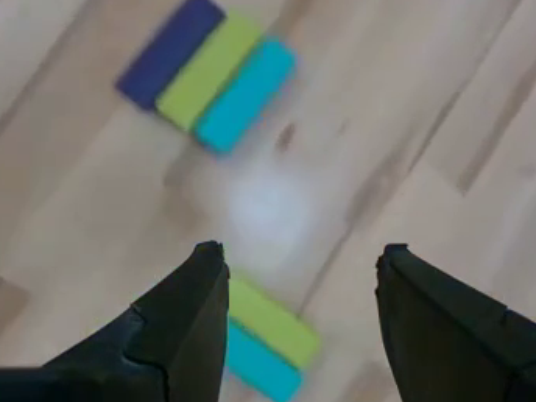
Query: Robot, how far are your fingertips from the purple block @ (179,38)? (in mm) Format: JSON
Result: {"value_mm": 217}
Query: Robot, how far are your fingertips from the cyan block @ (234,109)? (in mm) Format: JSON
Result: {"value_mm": 200}
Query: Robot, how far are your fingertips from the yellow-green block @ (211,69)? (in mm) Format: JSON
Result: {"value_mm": 208}
